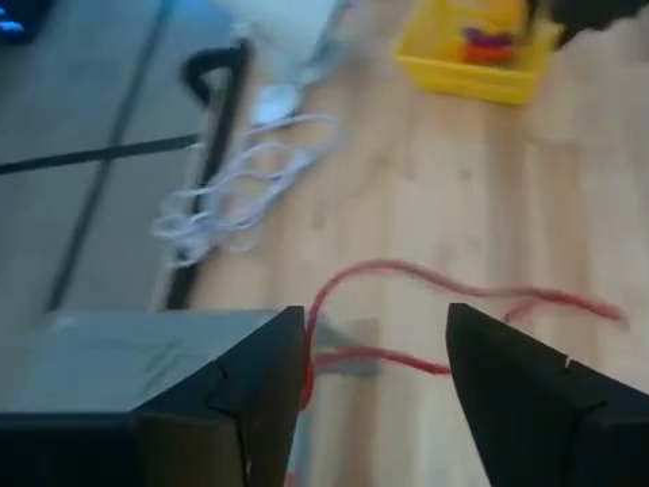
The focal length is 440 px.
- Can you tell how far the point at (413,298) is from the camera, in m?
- It's roughly 0.399m from the lens.
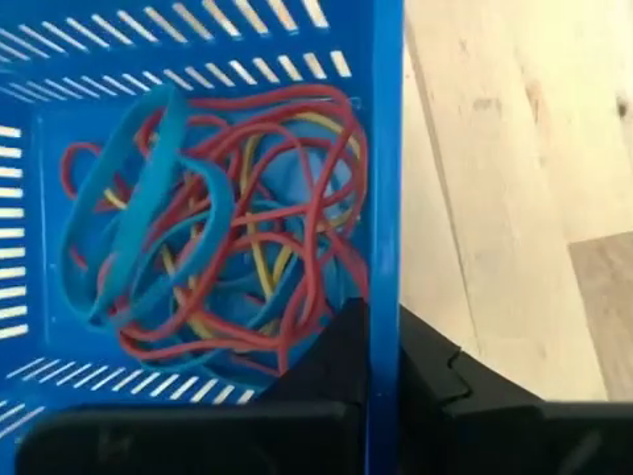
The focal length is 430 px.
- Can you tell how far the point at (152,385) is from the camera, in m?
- It's roughly 0.197m from the lens.
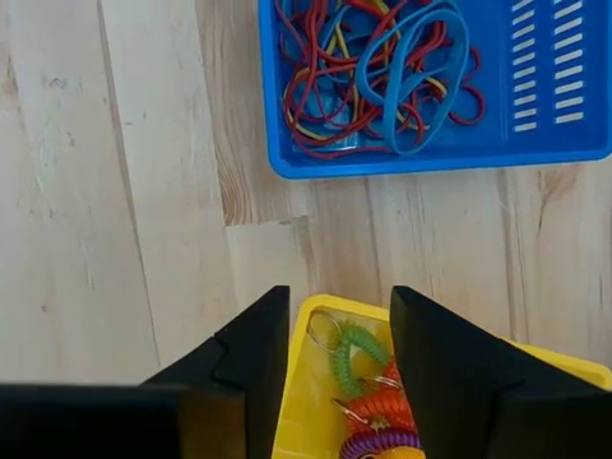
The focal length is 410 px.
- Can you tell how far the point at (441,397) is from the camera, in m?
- It's roughly 0.075m from the lens.
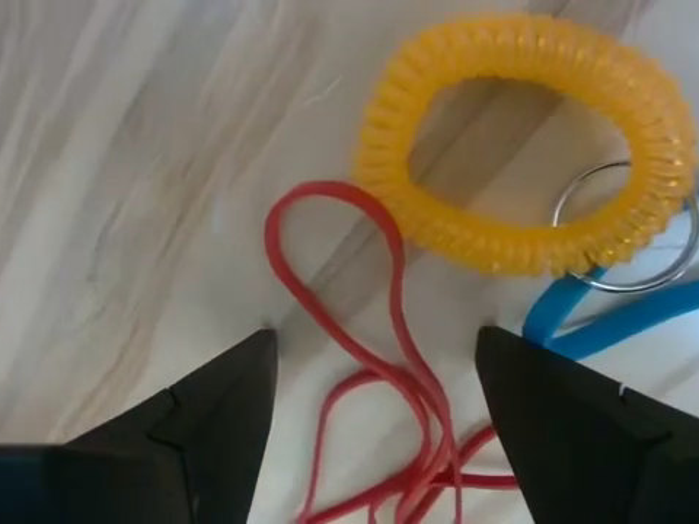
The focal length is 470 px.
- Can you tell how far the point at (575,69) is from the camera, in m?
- It's roughly 0.070m from the lens.
